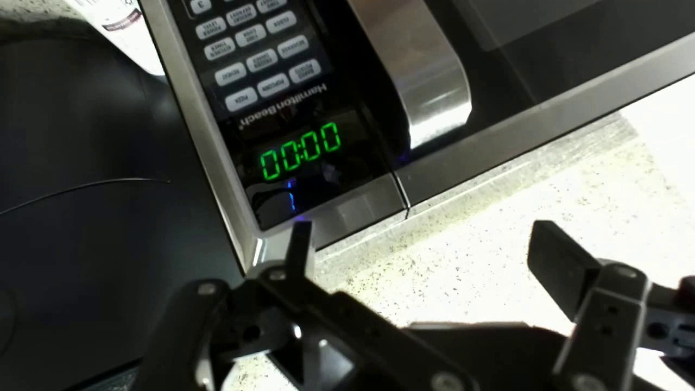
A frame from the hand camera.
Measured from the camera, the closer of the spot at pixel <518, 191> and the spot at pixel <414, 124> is the spot at pixel <414, 124>.
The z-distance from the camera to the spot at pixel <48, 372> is 10.0 in.
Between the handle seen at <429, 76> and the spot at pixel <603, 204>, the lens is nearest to the handle seen at <429, 76>.
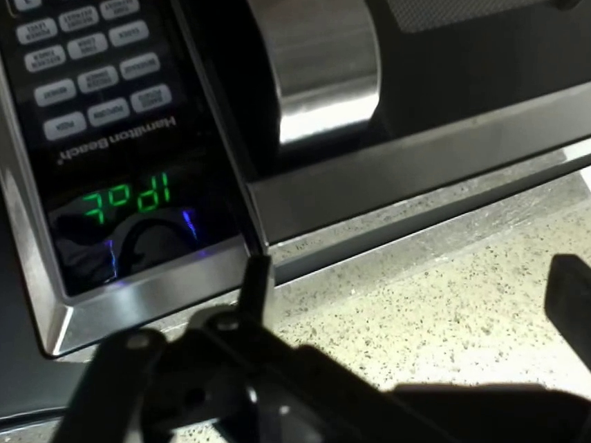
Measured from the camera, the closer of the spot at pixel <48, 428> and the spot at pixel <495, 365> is the spot at pixel <48, 428>.
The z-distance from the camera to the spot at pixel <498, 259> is 23.1 in.
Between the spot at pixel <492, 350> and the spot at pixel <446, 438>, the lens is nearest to the spot at pixel <446, 438>.
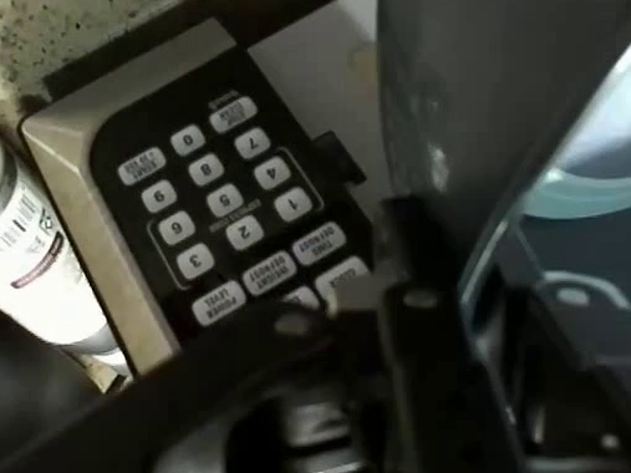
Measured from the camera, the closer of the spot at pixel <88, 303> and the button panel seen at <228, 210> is the button panel seen at <228, 210>.
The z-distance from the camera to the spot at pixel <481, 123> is 5.1 in.
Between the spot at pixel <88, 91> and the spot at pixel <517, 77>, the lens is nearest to the spot at pixel <517, 77>.
